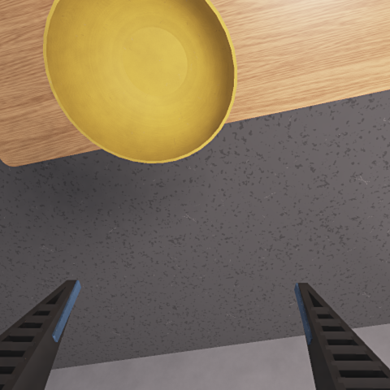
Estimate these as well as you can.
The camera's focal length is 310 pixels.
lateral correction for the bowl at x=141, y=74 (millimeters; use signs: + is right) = -78
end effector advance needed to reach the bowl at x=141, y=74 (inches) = 12.1
